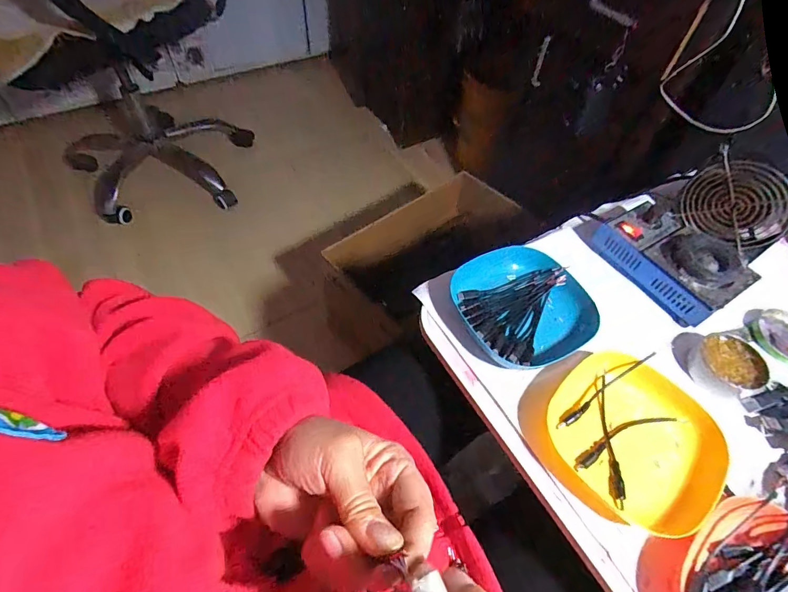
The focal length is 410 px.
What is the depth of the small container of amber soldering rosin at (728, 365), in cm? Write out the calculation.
Edge pixels: (687, 367), (768, 367)
Physical size ≈ 8.2 cm
Apparent size = 768 - 687 = 81 px
Distance from the camera = focal length × physical size / apparent size = 410 × 8.2 / 81 = 41.5 cm
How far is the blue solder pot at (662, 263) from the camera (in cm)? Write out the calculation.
Edge pixels: (621, 213), (726, 304)
Physical size ≈ 16.4 cm
Apparent size = √((726 - 621)² + (304 - 213)²) = 139 px
Distance from the camera = focal length × physical size / apparent size = 410 × 16.4 / 139 = 48.4 cm
